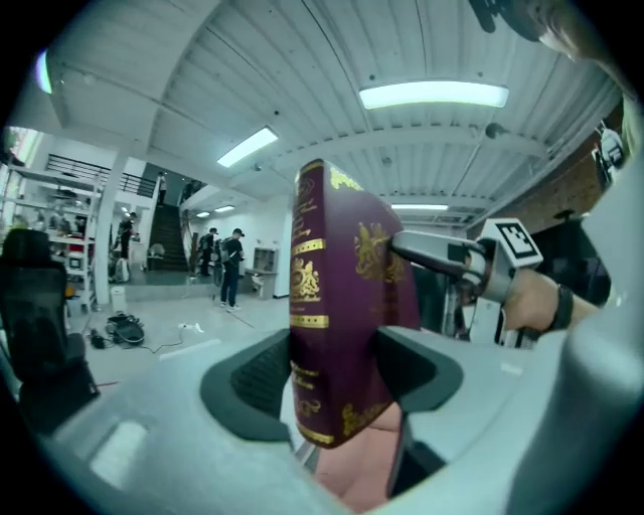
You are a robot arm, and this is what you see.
[request] Depth to the surface at (408, 126), please. Answer in a sentence.
[reply] In camera coordinates, the surface at (408, 126) has a depth of 4.6 ft.
[request] Which one is more distant from the lens: the surface at (257, 194) or the surface at (350, 148)? Answer in a sentence.
[reply] Seen from the camera, of the surface at (257, 194) and the surface at (350, 148) the further one is the surface at (257, 194).
[request] distance camera the surface at (283, 124)
Answer in a sentence.
[reply] The depth at the surface at (283, 124) is 5.3 ft.
[request] Estimate the real-world distance between the surface at (257, 194) and the surface at (408, 126). Answer in a sentence.
[reply] Going straight from the surface at (257, 194) to the surface at (408, 126) covers 13.0 ft.
[request] Would you say the surface at (329, 138) is behind the surface at (409, 172), depth-wise, from the camera's view? Write 1 for yes and 0 for no.
[reply] 0
[request] Report the depth value at the surface at (365, 135). Answer in a sentence.
[reply] The surface at (365, 135) sits 5.5 ft from the camera.
[request] Between the surface at (409, 172) and the surface at (365, 135), how far is it? Answer in a sentence.
[reply] The straight-line distance between the surface at (365, 135) and the surface at (409, 172) is 3.9 ft.
